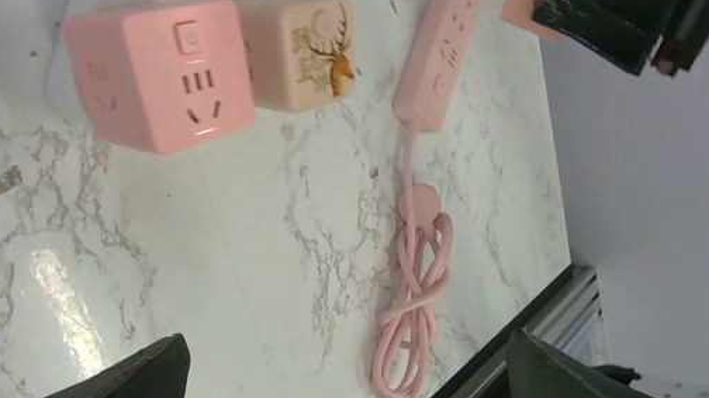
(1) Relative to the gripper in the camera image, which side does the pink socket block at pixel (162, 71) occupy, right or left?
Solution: Left
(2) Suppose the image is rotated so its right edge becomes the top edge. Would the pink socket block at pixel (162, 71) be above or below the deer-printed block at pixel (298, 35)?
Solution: Below
